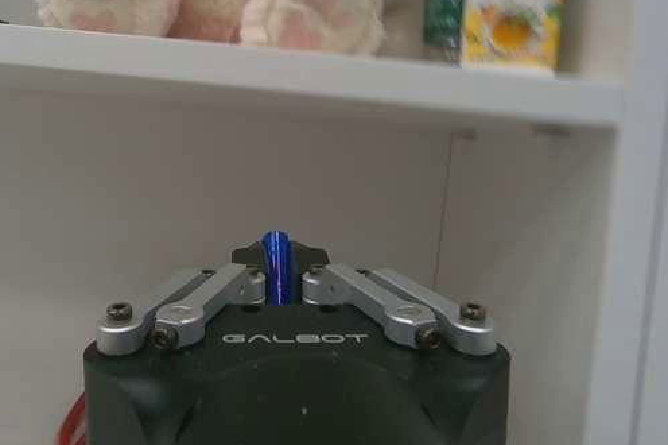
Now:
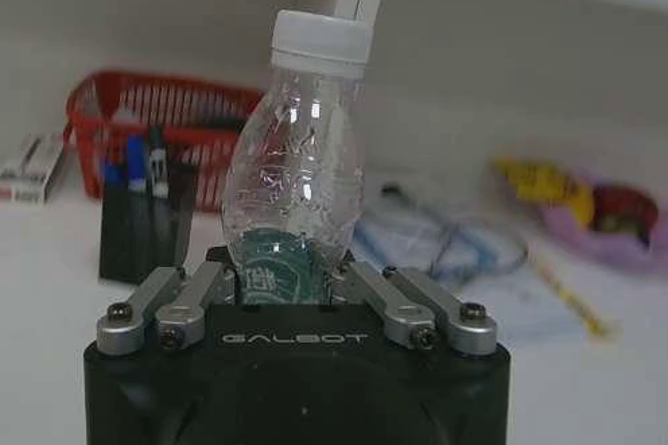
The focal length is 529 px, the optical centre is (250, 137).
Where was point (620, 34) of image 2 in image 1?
out of view
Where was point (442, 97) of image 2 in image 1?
out of view
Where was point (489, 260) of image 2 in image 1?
out of view
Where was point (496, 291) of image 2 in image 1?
out of view
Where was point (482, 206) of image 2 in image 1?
out of view
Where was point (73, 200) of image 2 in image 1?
out of view
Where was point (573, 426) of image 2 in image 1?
out of view
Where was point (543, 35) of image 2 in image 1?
out of view
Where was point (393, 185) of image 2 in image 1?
out of view
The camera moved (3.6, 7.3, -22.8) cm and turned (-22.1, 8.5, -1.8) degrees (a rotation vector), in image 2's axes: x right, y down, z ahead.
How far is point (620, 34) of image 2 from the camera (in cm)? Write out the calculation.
Match in image 1: out of view, so can't triangulate
Estimated depth ≈ 73.3 cm
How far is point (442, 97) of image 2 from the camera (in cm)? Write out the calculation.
Match in image 1: out of view, so can't triangulate
Estimated depth ≈ 76.4 cm
